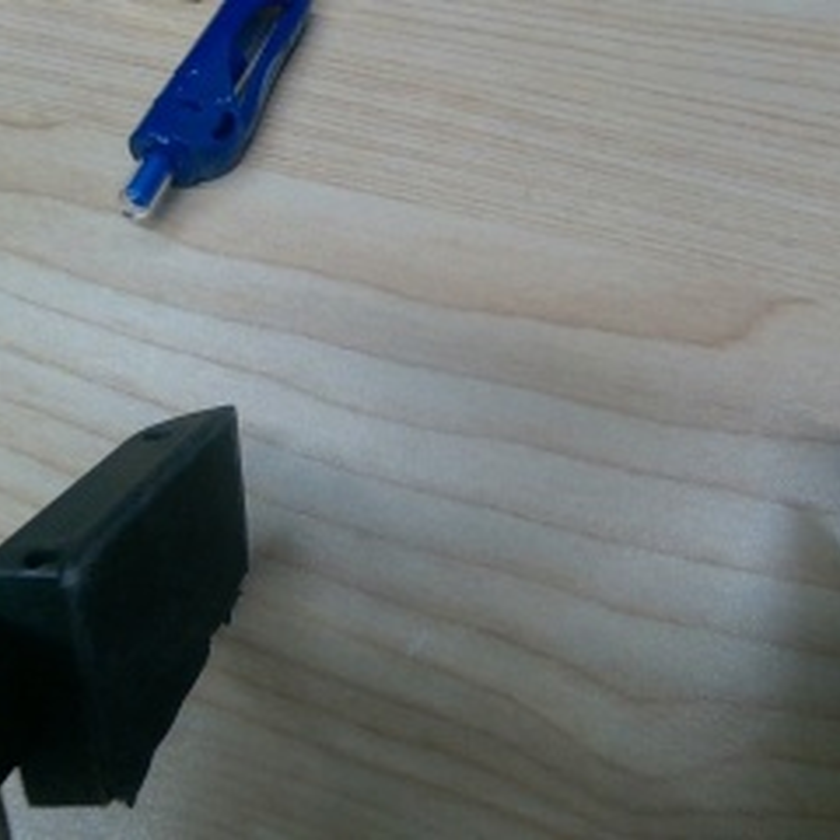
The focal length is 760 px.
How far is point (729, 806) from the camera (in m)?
0.091
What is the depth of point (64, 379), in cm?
11.6
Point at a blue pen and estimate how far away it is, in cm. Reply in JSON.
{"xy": [194, 131], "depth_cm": 12.7}
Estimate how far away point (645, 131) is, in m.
0.138
